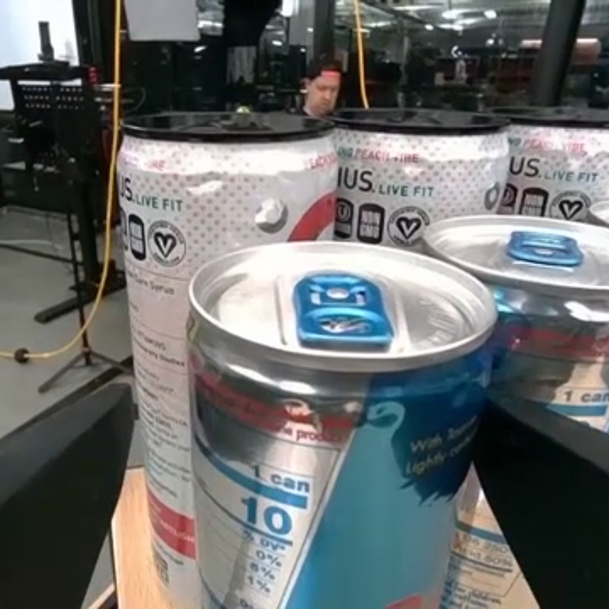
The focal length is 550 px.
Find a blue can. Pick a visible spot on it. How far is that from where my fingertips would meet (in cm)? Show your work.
Where the fingertips would meet: at (297, 405), depth ≈ 11.0 cm
Blue can: at (340, 444), depth ≈ 7.9 cm
Forward = object depth - fingertip depth = 7.9 - 11.0 = -3.1 cm
Right of the fingertips ≈ 0.3 cm
Down from the fingertips ≈ 0.0 cm
Distance = √(forward² + right² + down²) = √((-3.1)² + 0.3² + 0.0²) = 3.1 cm
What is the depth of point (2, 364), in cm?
228.8
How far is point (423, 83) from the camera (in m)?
3.29
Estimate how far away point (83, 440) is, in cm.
8.1
